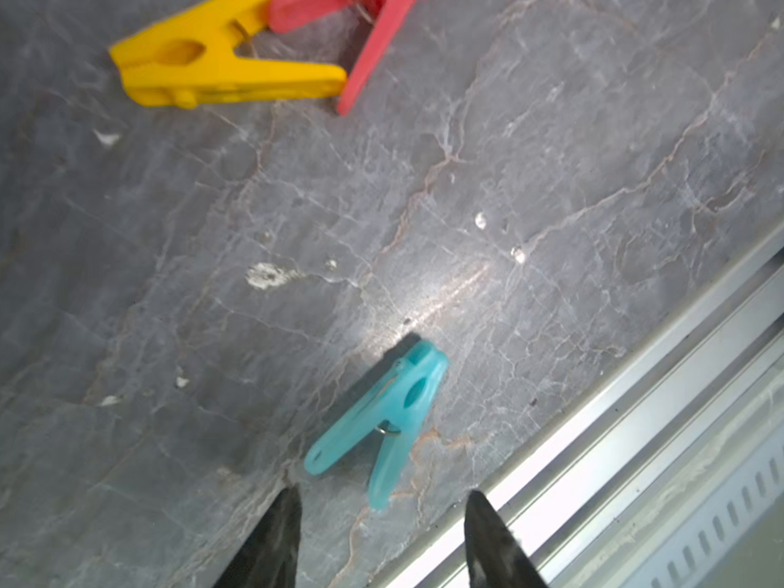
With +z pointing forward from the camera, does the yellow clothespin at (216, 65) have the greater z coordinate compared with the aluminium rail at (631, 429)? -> No
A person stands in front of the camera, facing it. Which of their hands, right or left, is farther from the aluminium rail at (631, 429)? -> Right
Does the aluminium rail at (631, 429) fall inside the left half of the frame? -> No
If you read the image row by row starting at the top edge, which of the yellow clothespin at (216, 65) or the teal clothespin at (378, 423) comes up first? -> The yellow clothespin
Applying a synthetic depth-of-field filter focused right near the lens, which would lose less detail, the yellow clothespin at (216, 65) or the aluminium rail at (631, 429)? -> The yellow clothespin
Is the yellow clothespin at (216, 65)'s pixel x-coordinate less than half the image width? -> Yes
